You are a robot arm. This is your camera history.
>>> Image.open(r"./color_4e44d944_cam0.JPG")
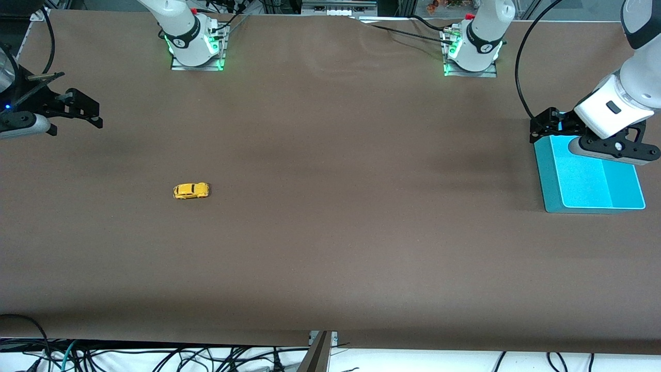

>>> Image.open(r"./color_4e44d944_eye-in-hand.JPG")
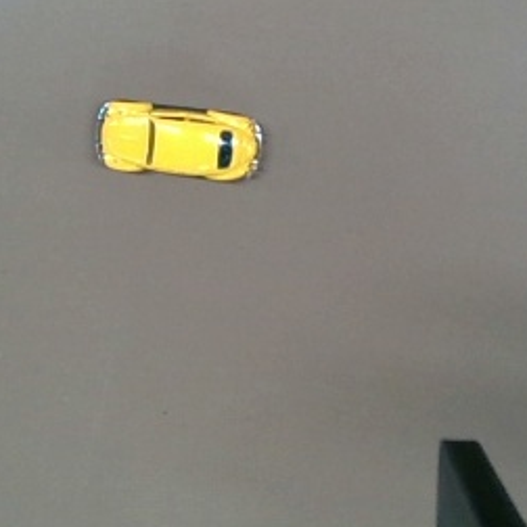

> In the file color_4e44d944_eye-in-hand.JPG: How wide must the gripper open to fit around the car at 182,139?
4.5 centimetres
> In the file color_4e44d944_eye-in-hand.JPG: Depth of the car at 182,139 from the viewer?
53.2 centimetres
